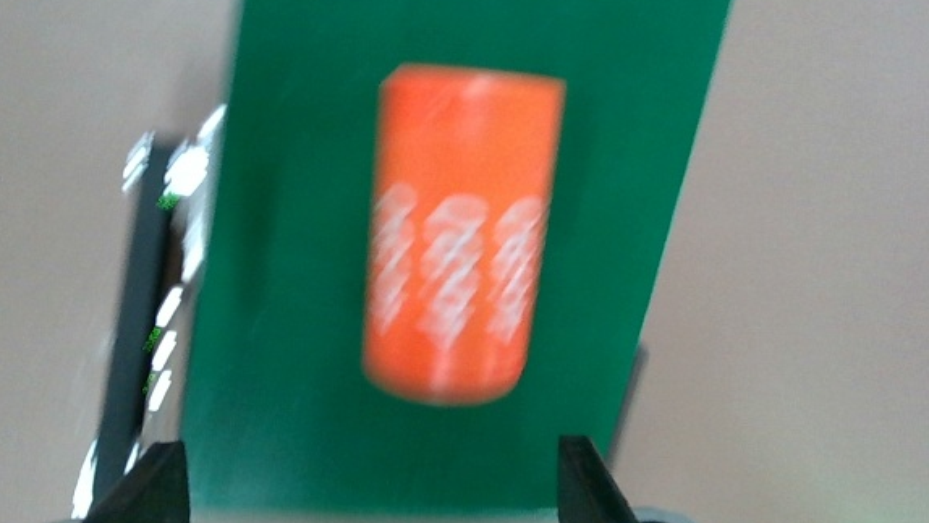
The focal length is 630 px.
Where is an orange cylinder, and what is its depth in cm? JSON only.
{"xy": [460, 233], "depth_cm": 16.9}
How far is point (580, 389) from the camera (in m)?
0.219
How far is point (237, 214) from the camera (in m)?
0.183
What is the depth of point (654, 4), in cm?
19.1
